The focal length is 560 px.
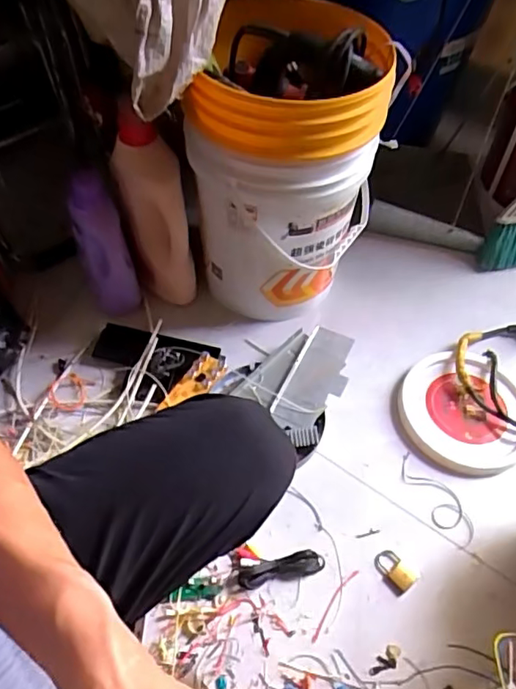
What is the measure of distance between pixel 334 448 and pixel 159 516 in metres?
0.502

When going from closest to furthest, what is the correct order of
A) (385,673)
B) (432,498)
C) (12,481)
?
(12,481)
(385,673)
(432,498)

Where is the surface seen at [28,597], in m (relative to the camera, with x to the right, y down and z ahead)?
(-0.119, 0.131, 0.292)

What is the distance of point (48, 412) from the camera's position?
92.0 cm

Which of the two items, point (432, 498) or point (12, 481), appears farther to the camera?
point (432, 498)

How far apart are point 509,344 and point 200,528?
32.82 inches

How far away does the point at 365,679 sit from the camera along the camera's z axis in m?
0.733

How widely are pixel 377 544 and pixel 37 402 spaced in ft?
1.936

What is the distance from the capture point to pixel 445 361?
1.016 meters

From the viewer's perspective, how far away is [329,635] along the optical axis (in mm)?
762

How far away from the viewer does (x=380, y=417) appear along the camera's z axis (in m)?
0.958

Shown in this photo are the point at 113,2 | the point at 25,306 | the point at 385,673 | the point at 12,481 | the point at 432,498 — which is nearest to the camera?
the point at 12,481

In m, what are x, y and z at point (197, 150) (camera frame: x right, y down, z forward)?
(-0.089, -0.285, 0.818)

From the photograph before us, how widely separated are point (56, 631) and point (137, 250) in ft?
2.611

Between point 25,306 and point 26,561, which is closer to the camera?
point 26,561

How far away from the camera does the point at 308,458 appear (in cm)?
90.5

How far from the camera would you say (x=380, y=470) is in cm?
91.5

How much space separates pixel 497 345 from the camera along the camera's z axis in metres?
1.091

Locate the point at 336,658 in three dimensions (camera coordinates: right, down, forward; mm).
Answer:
(103, 415, 746)

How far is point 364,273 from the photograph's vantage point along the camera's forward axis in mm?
1149

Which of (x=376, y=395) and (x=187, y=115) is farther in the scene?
(x=376, y=395)

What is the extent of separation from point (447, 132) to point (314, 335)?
0.665 metres

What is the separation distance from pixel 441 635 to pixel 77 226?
828 millimetres
